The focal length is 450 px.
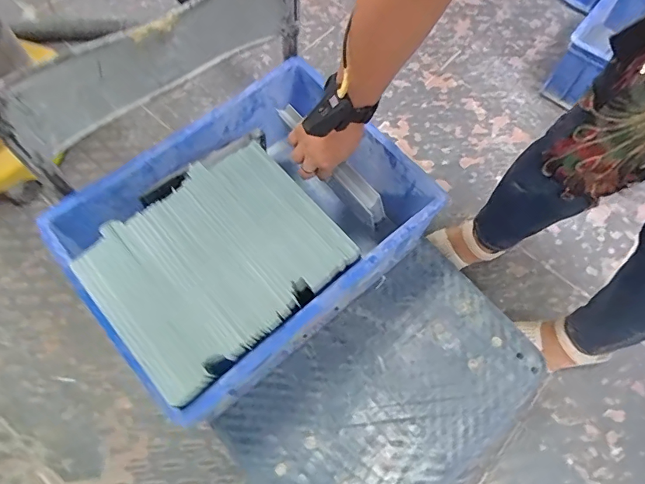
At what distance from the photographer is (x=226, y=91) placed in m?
1.126

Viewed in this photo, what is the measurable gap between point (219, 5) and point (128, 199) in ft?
1.010

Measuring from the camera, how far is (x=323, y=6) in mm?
1276

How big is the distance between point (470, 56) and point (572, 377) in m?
0.849

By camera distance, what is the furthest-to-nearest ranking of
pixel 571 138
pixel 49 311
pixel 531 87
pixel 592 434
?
pixel 531 87
pixel 49 311
pixel 592 434
pixel 571 138

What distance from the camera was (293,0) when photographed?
642mm

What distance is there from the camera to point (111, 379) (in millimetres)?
855

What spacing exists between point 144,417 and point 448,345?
1.811 ft

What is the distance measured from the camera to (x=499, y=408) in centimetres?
69.1

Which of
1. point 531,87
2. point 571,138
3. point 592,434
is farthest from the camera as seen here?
point 531,87

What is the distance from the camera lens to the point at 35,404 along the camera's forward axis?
838 millimetres

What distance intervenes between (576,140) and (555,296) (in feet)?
1.681

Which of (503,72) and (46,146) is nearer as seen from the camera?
(46,146)

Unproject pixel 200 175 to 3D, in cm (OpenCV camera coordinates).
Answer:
(-17.0, -9.3, 62.7)

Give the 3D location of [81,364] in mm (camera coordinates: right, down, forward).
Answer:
(-459, 233, 858)

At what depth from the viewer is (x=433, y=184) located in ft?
2.129

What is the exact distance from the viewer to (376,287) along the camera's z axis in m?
0.770

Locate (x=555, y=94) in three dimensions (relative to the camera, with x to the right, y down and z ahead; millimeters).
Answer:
(595, -375, 1142)

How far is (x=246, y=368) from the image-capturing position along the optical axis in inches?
21.75

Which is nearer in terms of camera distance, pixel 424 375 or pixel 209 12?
pixel 209 12

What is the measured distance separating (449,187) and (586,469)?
610mm

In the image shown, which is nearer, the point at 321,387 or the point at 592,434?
the point at 321,387

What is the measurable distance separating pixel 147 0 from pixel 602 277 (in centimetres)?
137.6
